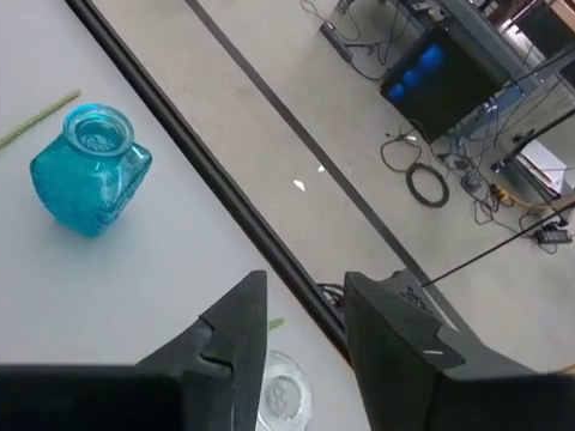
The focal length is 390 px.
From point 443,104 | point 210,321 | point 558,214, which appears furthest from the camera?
point 558,214

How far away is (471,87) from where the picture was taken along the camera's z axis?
2010 millimetres

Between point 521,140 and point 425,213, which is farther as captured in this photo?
point 521,140

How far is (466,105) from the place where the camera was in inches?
81.45

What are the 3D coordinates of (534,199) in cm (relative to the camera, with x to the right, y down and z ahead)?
(157.2, -10.2, 251.4)

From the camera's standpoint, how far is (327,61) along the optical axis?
85.78 inches

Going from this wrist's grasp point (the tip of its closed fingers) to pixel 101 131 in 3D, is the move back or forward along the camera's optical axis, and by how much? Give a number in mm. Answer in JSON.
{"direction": "forward", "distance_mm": 166}

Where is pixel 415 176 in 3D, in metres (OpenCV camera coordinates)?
(0.675, -0.207, 2.086)

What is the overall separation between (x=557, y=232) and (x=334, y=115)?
1.604m

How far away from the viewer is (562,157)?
284.6 centimetres

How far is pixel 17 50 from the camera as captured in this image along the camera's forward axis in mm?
395

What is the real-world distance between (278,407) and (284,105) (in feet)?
5.620

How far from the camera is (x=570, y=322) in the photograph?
2.158 meters

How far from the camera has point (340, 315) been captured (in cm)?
41.8

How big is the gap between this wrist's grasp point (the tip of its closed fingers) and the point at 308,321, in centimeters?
32.1

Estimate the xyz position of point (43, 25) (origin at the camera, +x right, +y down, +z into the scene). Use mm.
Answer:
(-276, -215, 424)

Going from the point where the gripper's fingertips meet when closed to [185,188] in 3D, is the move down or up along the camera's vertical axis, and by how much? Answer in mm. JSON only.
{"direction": "up", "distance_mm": 48}

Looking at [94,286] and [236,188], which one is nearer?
[94,286]

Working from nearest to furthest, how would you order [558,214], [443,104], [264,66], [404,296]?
[404,296]
[264,66]
[443,104]
[558,214]

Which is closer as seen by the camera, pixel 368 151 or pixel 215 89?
pixel 215 89

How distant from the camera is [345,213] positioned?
5.630ft

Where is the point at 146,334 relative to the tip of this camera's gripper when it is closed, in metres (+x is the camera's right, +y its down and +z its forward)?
(-0.130, 0.086, 0.224)

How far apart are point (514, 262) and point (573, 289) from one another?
0.494m

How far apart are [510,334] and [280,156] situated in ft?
4.578

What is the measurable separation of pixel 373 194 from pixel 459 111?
727mm

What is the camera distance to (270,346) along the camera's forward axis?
383 mm

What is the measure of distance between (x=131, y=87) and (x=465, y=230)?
2.001 meters
